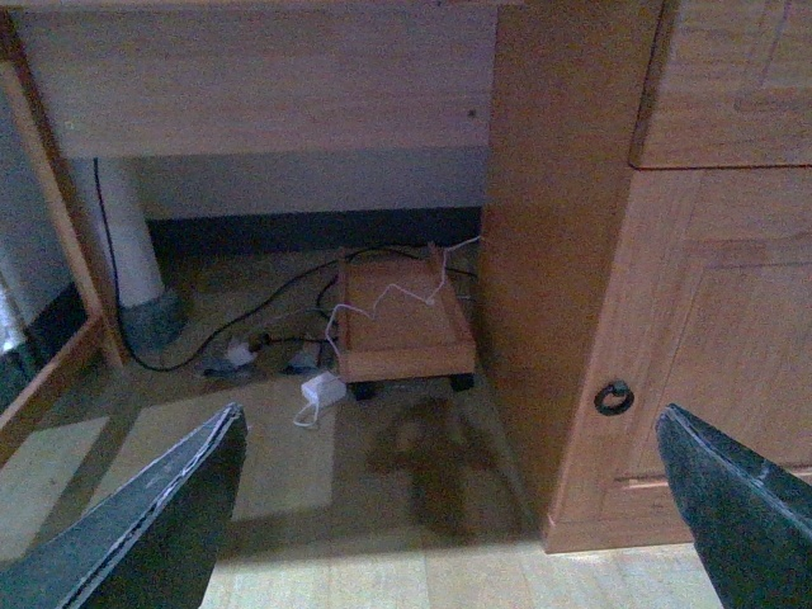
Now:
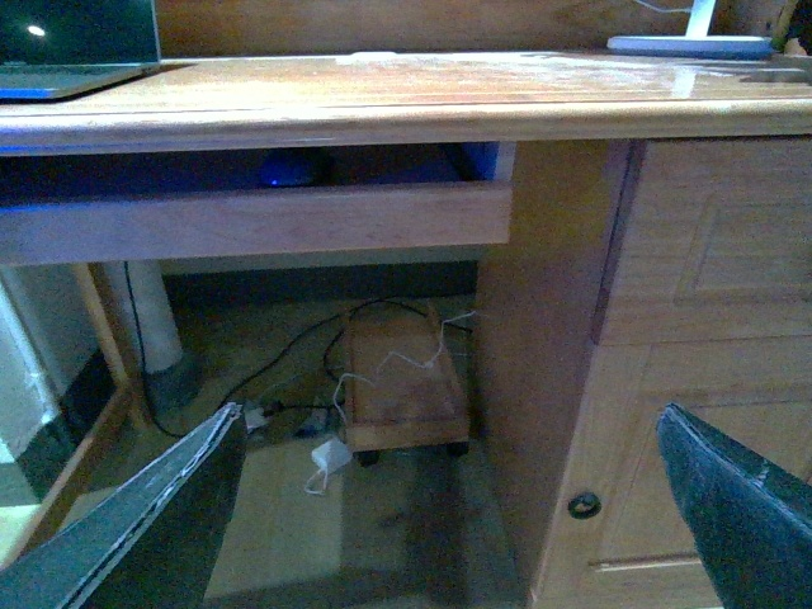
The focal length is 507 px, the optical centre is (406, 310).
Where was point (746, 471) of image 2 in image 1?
on the gripper
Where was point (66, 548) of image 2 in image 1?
on the gripper
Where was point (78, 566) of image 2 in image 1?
on the gripper
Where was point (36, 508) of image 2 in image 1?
hidden
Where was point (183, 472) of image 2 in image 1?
on the gripper
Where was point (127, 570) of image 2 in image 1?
on the gripper
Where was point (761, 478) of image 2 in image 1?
on the gripper
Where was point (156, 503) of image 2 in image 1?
on the gripper
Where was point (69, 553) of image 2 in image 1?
on the gripper
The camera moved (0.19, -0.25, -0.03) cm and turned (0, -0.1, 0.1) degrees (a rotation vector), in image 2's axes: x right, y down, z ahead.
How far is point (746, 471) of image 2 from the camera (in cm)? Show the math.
Same point in image 1: it moves with the camera, so can't triangulate
Depth ≈ 7.9 cm
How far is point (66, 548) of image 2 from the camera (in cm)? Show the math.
Same point in image 1: it moves with the camera, so can't triangulate
Depth ≈ 6.3 cm
